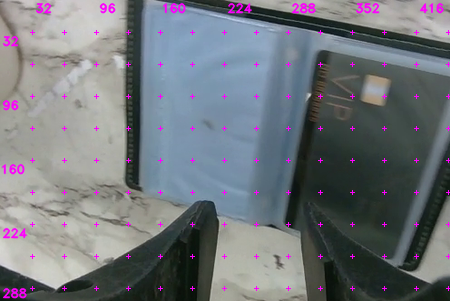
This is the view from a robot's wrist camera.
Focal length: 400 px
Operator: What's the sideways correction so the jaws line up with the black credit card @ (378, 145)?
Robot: 5.0 centimeters to the right
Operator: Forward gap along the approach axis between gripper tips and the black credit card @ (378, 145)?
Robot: 2.7 centimeters
